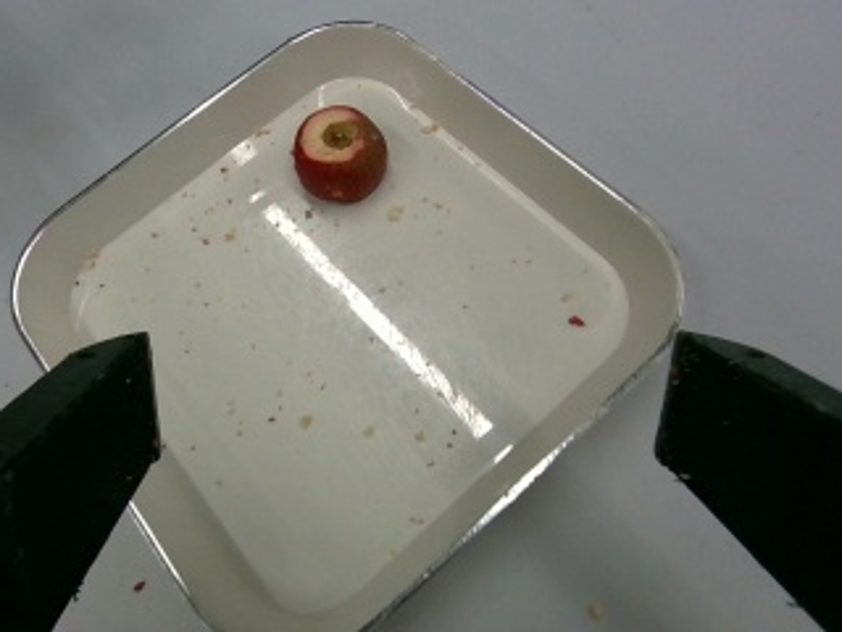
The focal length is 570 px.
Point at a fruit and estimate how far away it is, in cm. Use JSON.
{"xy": [340, 151], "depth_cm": 17.0}
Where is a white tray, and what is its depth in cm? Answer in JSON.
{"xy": [398, 335], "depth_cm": 16.5}
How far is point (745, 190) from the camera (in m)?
0.170
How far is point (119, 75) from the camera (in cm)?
22.4
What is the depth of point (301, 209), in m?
0.185
